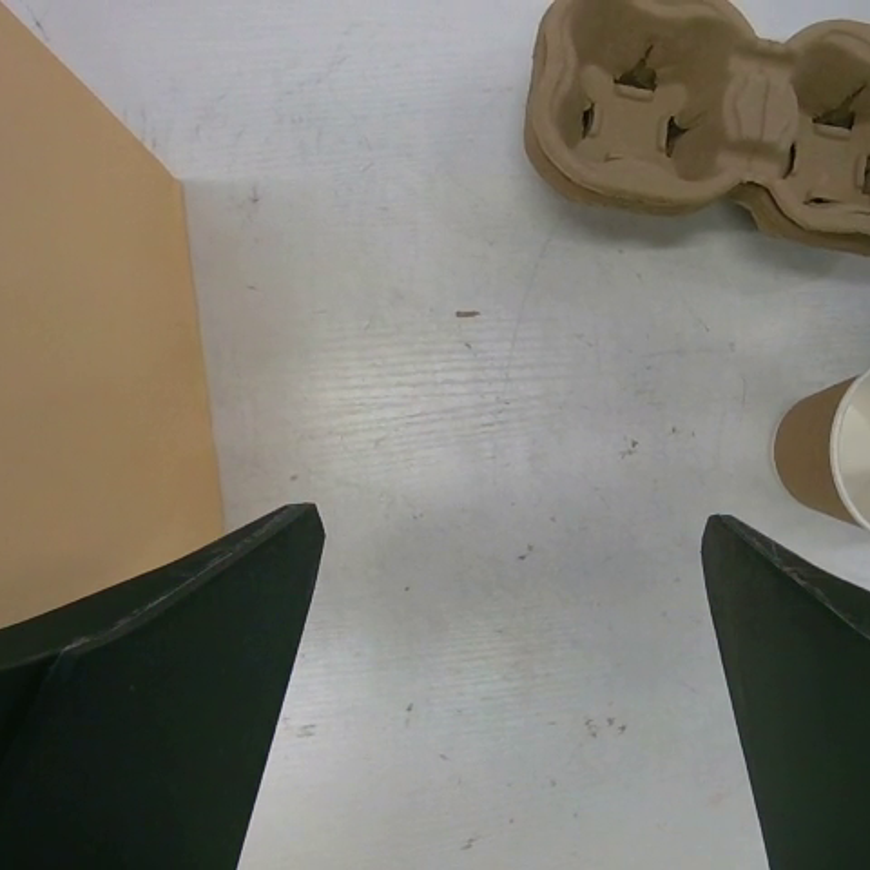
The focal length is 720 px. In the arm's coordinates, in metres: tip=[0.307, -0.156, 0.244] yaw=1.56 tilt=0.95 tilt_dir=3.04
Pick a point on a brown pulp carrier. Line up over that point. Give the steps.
Brown pulp carrier: at (745, 118)
Going straight down, the gripper lands at: (470, 498)
Error right in the picture ≈ 0.122 m
Error up in the picture ≈ 0.178 m
Picture right, in the arm's axes = (cos(yaw), sin(yaw)) = (cos(1.56), sin(1.56)) = (0.011, 1.000)
Picture up, in the arm's axes = (-sin(yaw), cos(yaw)) = (-1.000, 0.011)
Move = error right × picture right + error up × picture up = 0.122 × (0.011, 1.000) + 0.178 × (-1.000, 0.011) = (-0.177, 0.124) m
Goal = tip + move = (0.307, -0.156) + (-0.177, 0.124) = (0.130, -0.032) m
Distance to move = √((-0.177)² + 0.124²) = 0.216 m
Lined up before the move (within 0.02 m)? 0.216 ≥ 0.02, so no
